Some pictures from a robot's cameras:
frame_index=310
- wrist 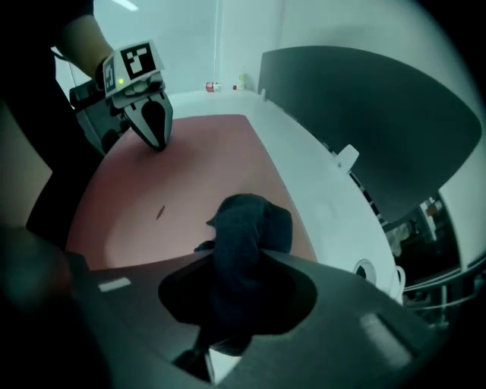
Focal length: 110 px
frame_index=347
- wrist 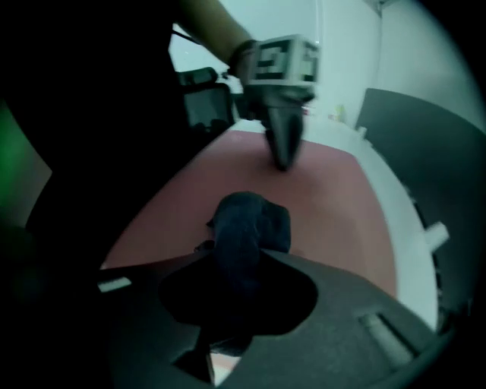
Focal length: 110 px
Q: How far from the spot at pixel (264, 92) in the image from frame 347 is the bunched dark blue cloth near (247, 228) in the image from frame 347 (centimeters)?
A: 16.1
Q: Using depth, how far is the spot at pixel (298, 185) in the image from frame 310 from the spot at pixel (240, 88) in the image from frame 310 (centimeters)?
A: 83.0
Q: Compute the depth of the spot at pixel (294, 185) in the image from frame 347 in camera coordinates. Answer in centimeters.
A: 17.5
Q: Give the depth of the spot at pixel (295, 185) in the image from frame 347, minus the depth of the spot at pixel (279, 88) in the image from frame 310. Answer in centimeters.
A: -19.4
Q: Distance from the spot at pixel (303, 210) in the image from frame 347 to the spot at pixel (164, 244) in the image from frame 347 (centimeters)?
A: 18.6
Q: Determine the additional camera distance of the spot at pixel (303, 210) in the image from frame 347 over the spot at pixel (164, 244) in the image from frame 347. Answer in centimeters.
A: 2.5
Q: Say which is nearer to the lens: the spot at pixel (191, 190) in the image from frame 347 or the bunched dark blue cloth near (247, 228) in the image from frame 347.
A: bunched dark blue cloth near (247, 228) in the image from frame 347
